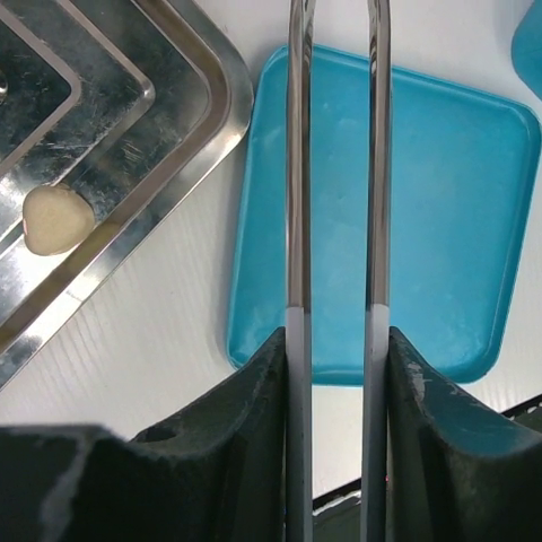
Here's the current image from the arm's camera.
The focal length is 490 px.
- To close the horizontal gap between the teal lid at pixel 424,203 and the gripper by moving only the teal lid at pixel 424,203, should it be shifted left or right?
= left
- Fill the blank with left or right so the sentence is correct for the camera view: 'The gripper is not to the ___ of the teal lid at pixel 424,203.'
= right
